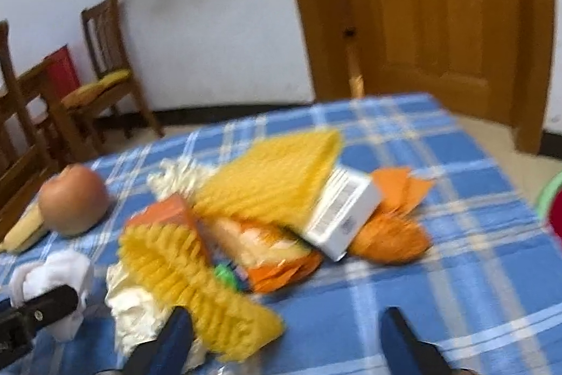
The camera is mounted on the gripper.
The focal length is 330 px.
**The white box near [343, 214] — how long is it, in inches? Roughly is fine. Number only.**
2

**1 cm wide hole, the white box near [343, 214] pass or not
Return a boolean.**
False

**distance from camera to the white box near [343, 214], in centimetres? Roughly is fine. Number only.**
19

